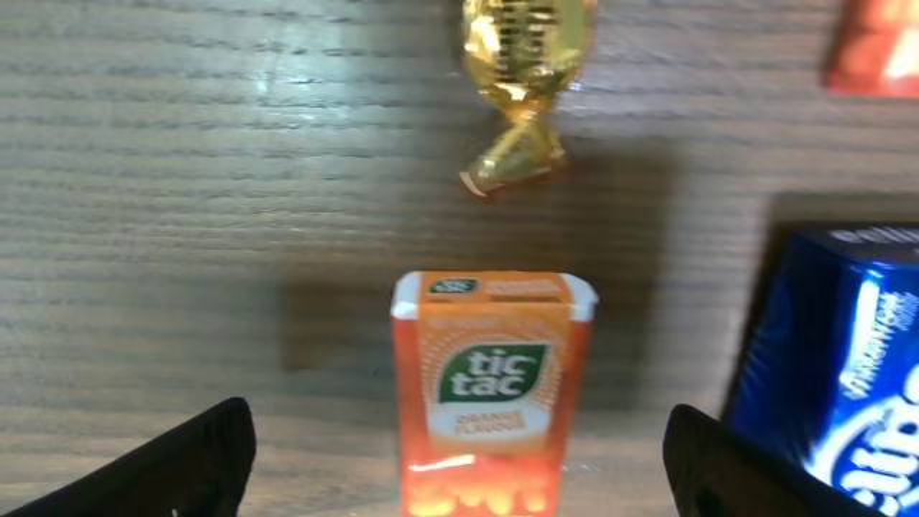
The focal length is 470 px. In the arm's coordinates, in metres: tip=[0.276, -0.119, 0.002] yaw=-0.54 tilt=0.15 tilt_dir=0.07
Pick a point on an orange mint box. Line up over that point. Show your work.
Orange mint box: pixel (493, 388)
Going straight down, the gripper lands at: (450, 428)
Error right in the image ≈ 0.009 m
Error up in the image ≈ 0.010 m
Image right, in the arm's axes = (cos(yaw), sin(yaw)) = (cos(-0.54), sin(-0.54)) = (0.858, -0.514)
Image up, in the arm's axes = (-sin(yaw), cos(yaw)) = (0.514, 0.858)
Move = error right × image right + error up × image up = 0.009 × (0.858, -0.514) + 0.010 × (0.514, 0.858) = (0.013, 0.004) m
Goal = tip + move = (0.276, -0.119) + (0.013, 0.004) = (0.289, -0.115) m
Length of the move = √(0.013² + 0.004²) = 0.014 m
Lined up already (within 0.02 m)? 0.014 < 0.02, so yes
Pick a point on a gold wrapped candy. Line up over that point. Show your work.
Gold wrapped candy: pixel (523, 59)
Going straight down, the gripper lands at: (450, 428)
Error right in the image ≈ 0.013 m
Error up in the image ≈ 0.070 m
Image right, in the arm's axes = (cos(yaw), sin(yaw)) = (cos(-0.54), sin(-0.54)) = (0.858, -0.514)
Image up, in the arm's axes = (-sin(yaw), cos(yaw)) = (0.514, 0.858)
Move = error right × image right + error up × image up = 0.013 × (0.858, -0.514) + 0.070 × (0.514, 0.858) = (0.047, 0.053) m
Goal = tip + move = (0.276, -0.119) + (0.047, 0.053) = (0.323, -0.066) m
Length of the move = √(0.047² + 0.053²) = 0.071 m
Lined up already (within 0.02 m)? 0.071 ≥ 0.02, so no
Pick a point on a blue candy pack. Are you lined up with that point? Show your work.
Blue candy pack: pixel (846, 374)
Going straight down, the gripper lands at: (450, 428)
Error right in the image ≈ 0.070 m
Error up in the image ≈ 0.019 m
Image right, in the arm's axes = (cos(yaw), sin(yaw)) = (cos(-0.54), sin(-0.54)) = (0.858, -0.514)
Image up, in the arm's axes = (-sin(yaw), cos(yaw)) = (0.514, 0.858)
Move = error right × image right + error up × image up = 0.070 × (0.858, -0.514) + 0.019 × (0.514, 0.858) = (0.070, -0.020) m
Goal = tip + move = (0.276, -0.119) + (0.070, -0.020) = (0.346, -0.139) m
Length of the move = √(0.070² + (-0.020)²) = 0.073 m
Lined up (within 0.02 m)? 0.073 ≥ 0.02, so no
